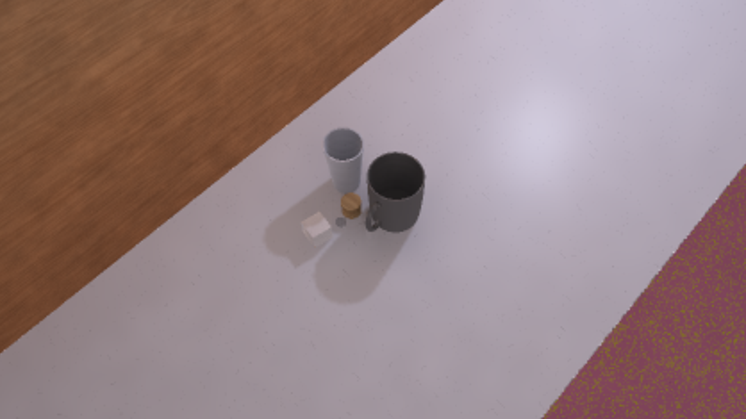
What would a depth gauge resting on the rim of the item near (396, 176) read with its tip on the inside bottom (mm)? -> 103 millimeters.
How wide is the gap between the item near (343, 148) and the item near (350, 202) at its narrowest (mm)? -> 15 millimeters.
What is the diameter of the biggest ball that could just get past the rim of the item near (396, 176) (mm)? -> 86 millimeters.
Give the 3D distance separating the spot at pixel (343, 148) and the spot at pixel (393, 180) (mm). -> 98 millimeters.
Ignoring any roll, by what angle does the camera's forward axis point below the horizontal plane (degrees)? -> 60°.
